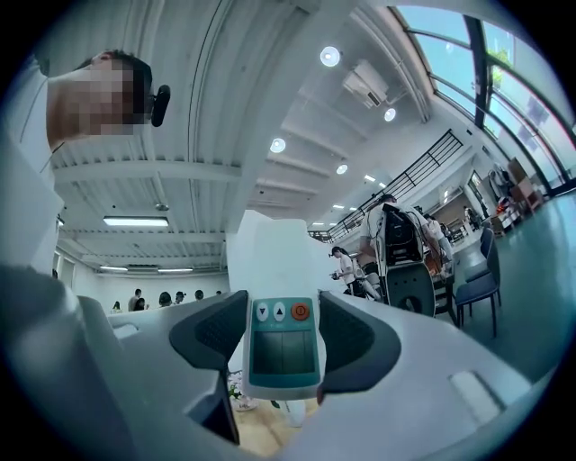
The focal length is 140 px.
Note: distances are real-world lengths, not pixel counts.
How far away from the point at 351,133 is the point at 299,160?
8.530ft

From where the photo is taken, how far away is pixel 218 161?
59.36 inches

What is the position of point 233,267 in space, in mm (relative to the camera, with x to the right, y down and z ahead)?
(-1059, 817, 2558)

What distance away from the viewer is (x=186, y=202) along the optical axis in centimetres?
191.8

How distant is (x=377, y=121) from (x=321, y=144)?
268.0 centimetres

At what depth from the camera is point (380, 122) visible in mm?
4277

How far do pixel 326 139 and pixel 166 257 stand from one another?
731.9 cm

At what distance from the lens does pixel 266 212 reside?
27.227ft

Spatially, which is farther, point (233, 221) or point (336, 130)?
point (336, 130)

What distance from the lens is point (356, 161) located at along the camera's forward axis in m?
5.66

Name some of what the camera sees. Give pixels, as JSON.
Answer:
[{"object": "slim white remote control", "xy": [283, 351]}]

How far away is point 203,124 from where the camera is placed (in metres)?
1.06

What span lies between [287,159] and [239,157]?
182.98 inches

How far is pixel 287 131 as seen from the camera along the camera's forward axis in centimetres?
448.7

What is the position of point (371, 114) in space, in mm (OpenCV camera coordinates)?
(3352, -4447, 3962)

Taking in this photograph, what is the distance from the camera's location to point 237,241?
2.89 m

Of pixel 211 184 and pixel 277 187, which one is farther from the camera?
pixel 277 187

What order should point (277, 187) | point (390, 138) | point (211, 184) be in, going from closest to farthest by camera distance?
point (211, 184) → point (390, 138) → point (277, 187)
